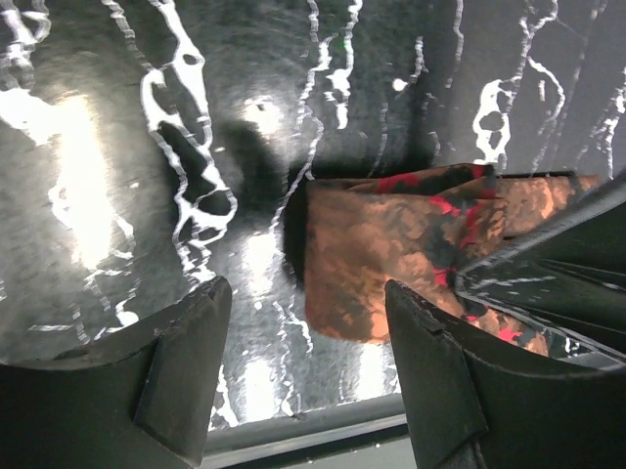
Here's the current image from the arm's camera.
<question>Of the point at (118, 449) and the point at (225, 191), which has the smaller depth?</question>
<answer>point at (118, 449)</answer>
<question>how much further back is the point at (266, 204) compared to the point at (349, 225)
[cm] Roughly is fine. Leave out the unit.</question>
<answer>3</answer>
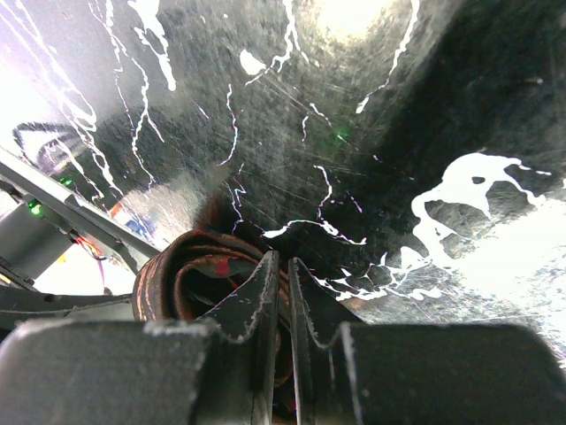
<question>Of the point at (227, 206) and the point at (283, 154), which has the smaller depth?</question>
<answer>point at (283, 154)</answer>
<question>how much further back is the point at (193, 168) compared to the point at (370, 124)
[cm] Roughly is fine. Leave out the unit.</question>
<answer>6</answer>
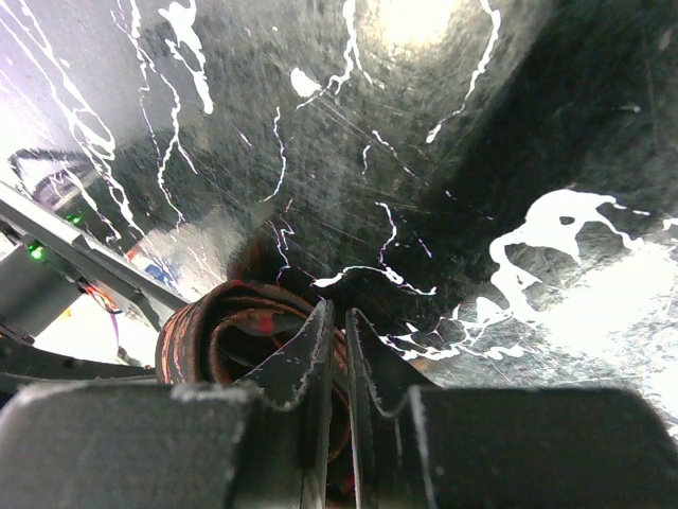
<question>Of the point at (557, 333) and the point at (495, 101), which has the smaller depth?</question>
<answer>point at (495, 101)</answer>
